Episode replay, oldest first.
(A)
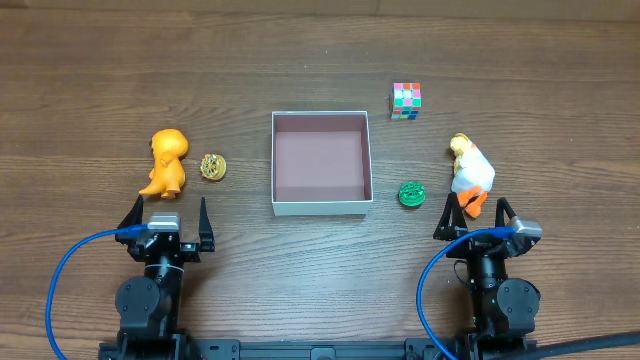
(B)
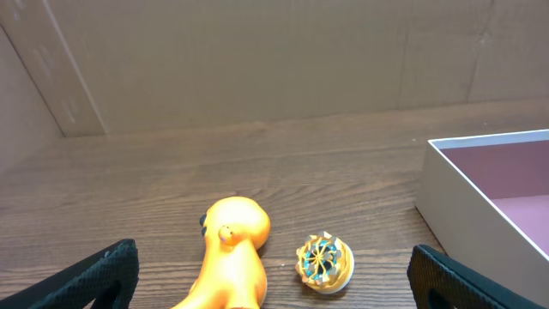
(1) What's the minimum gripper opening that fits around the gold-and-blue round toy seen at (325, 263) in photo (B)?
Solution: In reality, the gold-and-blue round toy seen at (325, 263) in photo (B) is 0.050 m wide.
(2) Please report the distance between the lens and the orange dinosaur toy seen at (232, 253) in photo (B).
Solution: The distance between the lens and the orange dinosaur toy seen at (232, 253) in photo (B) is 0.225 m.
